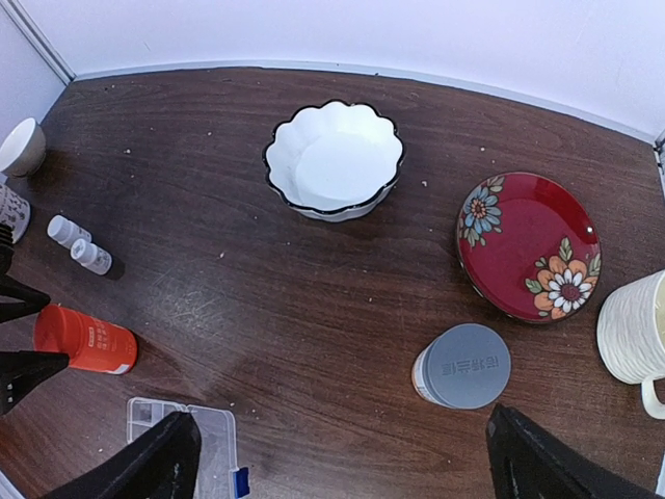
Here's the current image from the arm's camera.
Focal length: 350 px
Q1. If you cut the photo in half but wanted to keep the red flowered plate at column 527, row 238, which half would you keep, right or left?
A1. right

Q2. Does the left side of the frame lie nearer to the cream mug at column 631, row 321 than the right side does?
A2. no

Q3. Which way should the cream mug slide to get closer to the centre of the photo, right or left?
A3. left

